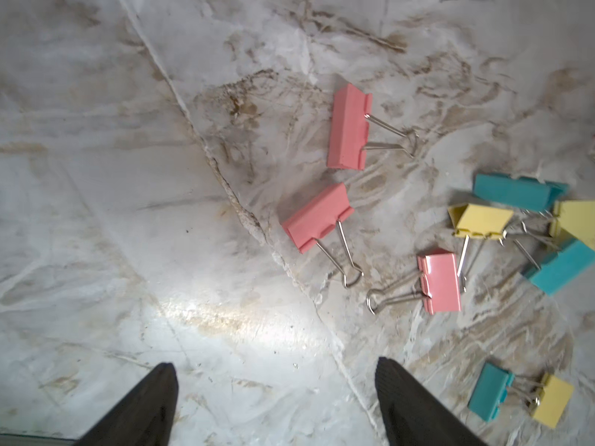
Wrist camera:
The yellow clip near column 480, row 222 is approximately 3cm in width.
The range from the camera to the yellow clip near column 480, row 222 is 21cm.
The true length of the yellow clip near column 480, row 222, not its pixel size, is 5cm.
